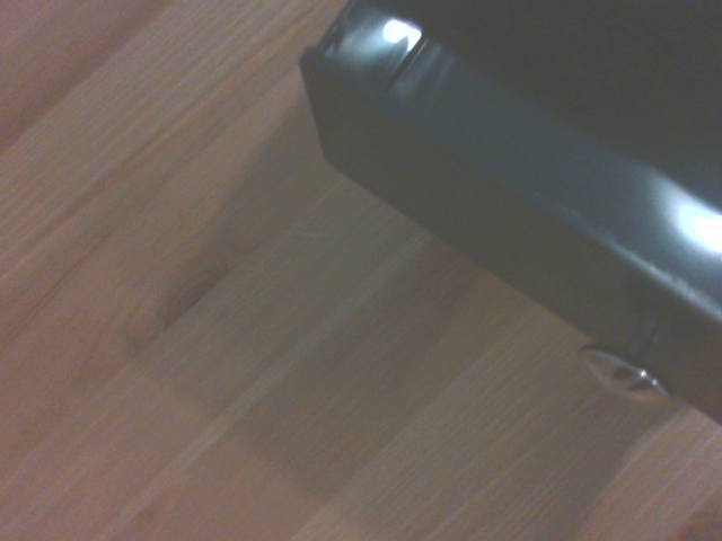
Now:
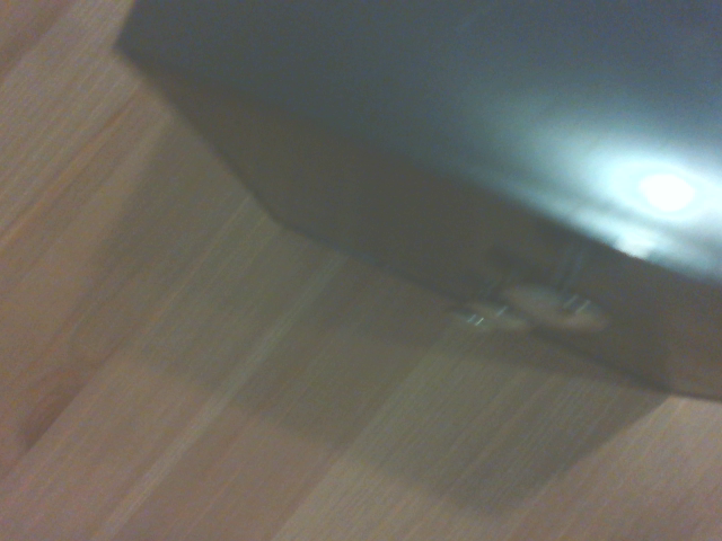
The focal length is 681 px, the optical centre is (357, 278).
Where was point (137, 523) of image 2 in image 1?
[260, 410]
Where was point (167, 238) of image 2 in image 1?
[316, 148]
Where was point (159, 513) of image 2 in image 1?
[283, 403]
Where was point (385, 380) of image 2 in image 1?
[514, 302]
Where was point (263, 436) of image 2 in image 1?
[390, 342]
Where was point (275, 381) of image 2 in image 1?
[406, 291]
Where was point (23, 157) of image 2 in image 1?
[190, 61]
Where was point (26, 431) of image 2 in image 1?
[164, 312]
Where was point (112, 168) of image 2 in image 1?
[272, 79]
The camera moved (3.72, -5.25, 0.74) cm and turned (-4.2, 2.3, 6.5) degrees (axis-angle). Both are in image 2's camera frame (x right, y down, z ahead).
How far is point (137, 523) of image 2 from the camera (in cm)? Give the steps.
In image 1: (260, 410)
Lens distortion: small
Without the rotation = (260, 410) rotated by (4.2, -2.3, -6.5) degrees = (246, 371)
Shift in y = 371 − 523 = -152 px
Pixels from centre = 371 − 278 = 93 px
Depth = (focal length × move down − pixels from centre × move ahead) ÷ shift = (681 × (-5.25) − 93 × 0.74) ÷ (-152) = (-3575.25 − 68.82) ÷ (-152) = -3644.07 ÷ (-152) = 24.0 cm
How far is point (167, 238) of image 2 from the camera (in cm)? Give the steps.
In image 1: (316, 148)
Lens distortion: small
Without the rotation = (316, 148) rotated by (4.2, -2.3, -6.5) degrees = (270, 102)
Shift in y = 102 − 238 = -136 px
Pixels from centre = 102 − 278 = -176 px
Depth = (focal length × move down − pixels from centre × move ahead) ÷ shift = (681 × (-5.25) − (-176) × 0.74) ÷ (-136) = (-3575.25 − (-130.24)) ÷ (-136) = -3445.01 ÷ (-136) = 25.3 cm
